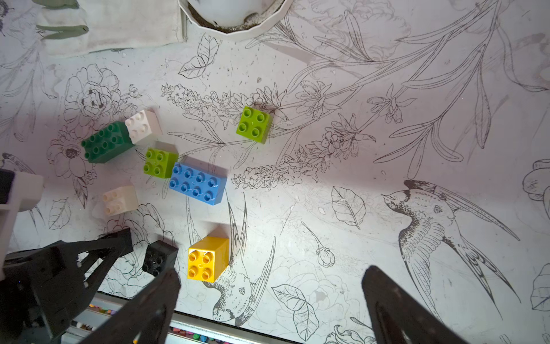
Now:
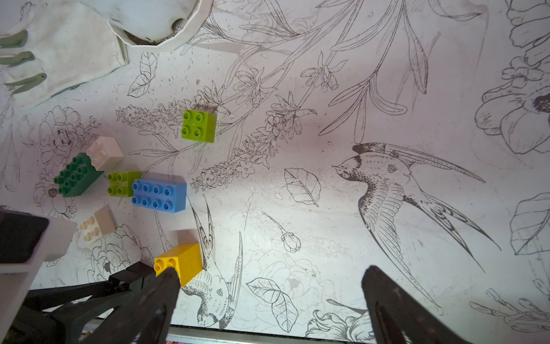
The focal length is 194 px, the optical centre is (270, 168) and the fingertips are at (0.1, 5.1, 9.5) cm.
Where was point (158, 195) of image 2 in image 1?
[199, 184]
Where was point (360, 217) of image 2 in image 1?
[398, 248]
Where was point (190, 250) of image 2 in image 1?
[223, 246]
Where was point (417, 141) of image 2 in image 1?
[466, 189]
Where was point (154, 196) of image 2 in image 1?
[195, 184]
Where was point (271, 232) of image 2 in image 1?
[307, 243]
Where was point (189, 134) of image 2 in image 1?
[246, 132]
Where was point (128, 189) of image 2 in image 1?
[166, 170]
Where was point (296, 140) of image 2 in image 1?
[351, 161]
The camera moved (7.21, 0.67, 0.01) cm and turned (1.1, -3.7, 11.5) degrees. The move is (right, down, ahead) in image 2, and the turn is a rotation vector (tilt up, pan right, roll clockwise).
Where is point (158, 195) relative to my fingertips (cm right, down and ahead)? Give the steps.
Match in image 1: (199, 184)
Lens distortion: small
Corrected for the turn = (199, 184) rotated by (-1.1, 3.7, -11.5) degrees = (218, 200)
Disparity in x = 218 − 158 = 60 px
Pixels from centre = 218 − 270 = -52 px
Depth = (focal length × move right − pixels from centre × move ahead) / disparity = (194 × 7.21 − (-52) × 0.01) / 60 = (1398.74 − (-0.52)) / 60 = 1399.26 / 60 = 23.3 cm
Right of the camera ≈ -13.5 cm
Down from the camera ≈ 3.0 cm
From the fingertips = (right, down, depth) − fingertips = (-13.5, 3.0, 23.3) − (0.1, 5.1, 9.5) = (-13.6, -2.1, 13.8) cm
Between the fingers? no
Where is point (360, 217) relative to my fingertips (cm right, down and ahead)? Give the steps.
Match in image 1: (398, 248)
Lens distortion: small
Corrected for the turn = (398, 248) rotated by (-1.1, 3.7, -11.5) degrees = (433, 226)
Disparity in x = 433 − 360 = 73 px
Pixels from centre = 433 − 270 = 163 px
Depth = (focal length × move right − pixels from centre × move ahead) / disparity = (194 × 7.21 − 163 × 0.01) / 73 = (1398.74 − 1.63) / 73 = 1397.11 / 73 = 19.1 cm
Right of the camera ≈ 9.0 cm
Down from the camera ≈ 4.6 cm
From the fingertips = (right, down, depth) − fingertips = (9.0, 4.6, 19.1) − (0.1, 5.1, 9.5) = (8.9, -0.5, 9.6) cm
Between the fingers? no
